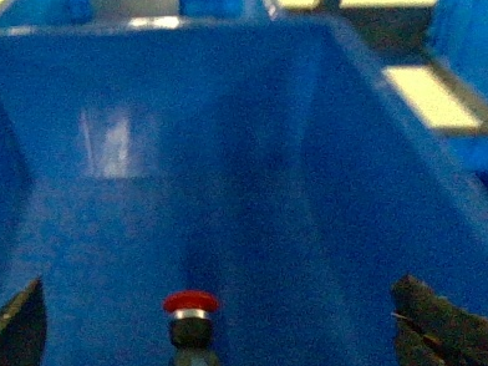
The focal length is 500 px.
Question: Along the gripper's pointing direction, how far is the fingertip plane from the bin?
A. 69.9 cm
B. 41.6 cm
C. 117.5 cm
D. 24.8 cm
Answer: B

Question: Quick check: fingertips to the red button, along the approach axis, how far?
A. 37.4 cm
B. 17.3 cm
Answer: B

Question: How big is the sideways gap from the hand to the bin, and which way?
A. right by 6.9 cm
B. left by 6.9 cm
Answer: B

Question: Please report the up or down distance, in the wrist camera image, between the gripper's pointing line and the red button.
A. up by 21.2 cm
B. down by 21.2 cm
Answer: B

